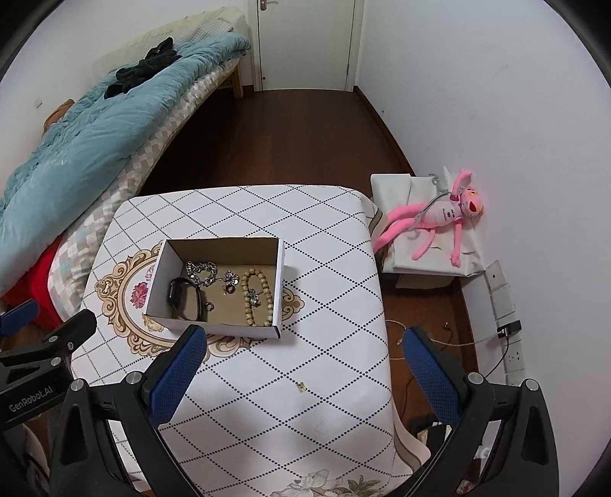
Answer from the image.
Operator: What is the direct line distance between the spot at pixel x=453, y=281 and the white stand seen at x=397, y=191? Reply in plain English.
Robot: The 3D distance between the spot at pixel x=453, y=281 and the white stand seen at x=397, y=191 comes to 40.6 centimetres.
Operator: Which is closer to the camera if you compare the spot at pixel x=274, y=205 and the pink plush toy seen at x=439, y=218? Reply in plain English.
Robot: Of the pink plush toy seen at x=439, y=218 and the spot at pixel x=274, y=205, the one nearer the lens is the spot at pixel x=274, y=205.
Operator: Along the viewing direction, how far away is the white stand seen at x=397, y=191? Reply in plain English.
Robot: The white stand seen at x=397, y=191 has a depth from the camera of 79.2 centimetres.
Operator: Let me know the depth of the spot at pixel x=453, y=281. Reply in plain English.
Robot: From the lens, the spot at pixel x=453, y=281 is about 77.3 centimetres away.
Operator: How far back from the lens is the spot at pixel x=180, y=170? Reply in plain English.
Robot: The z-distance from the camera to the spot at pixel x=180, y=170 is 114.4 centimetres.
Operator: Can you tell how far the spot at pixel x=165, y=250 is from the camera? Reply in plain English.
Robot: The spot at pixel x=165, y=250 is at a depth of 30.1 centimetres.
Operator: How far away from the viewer does the spot at pixel x=432, y=313 sit? Reply in plain English.
Robot: The estimated depth of the spot at pixel x=432, y=313 from the camera is 76.6 centimetres.
Operator: How far does the camera sit from the spot at pixel x=329, y=57? Reply in plain English.
Robot: The estimated depth of the spot at pixel x=329, y=57 from the camera is 147.4 centimetres.
